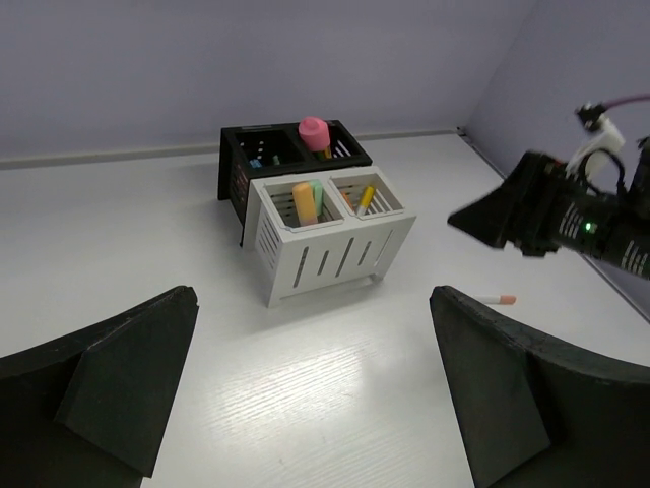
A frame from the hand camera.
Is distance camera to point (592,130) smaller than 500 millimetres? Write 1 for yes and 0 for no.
1
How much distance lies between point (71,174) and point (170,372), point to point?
591 millimetres
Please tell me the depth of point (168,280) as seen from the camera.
510 millimetres
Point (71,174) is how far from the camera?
590 millimetres
